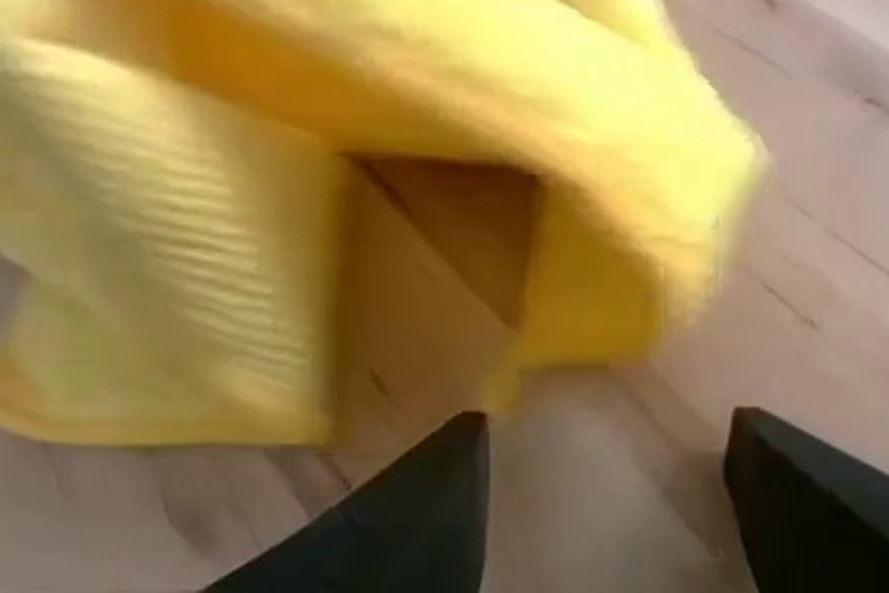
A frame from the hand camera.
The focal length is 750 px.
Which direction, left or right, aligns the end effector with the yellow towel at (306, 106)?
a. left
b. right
a
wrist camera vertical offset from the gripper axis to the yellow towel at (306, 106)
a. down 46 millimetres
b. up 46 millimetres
b
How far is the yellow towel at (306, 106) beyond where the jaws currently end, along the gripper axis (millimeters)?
16 millimetres
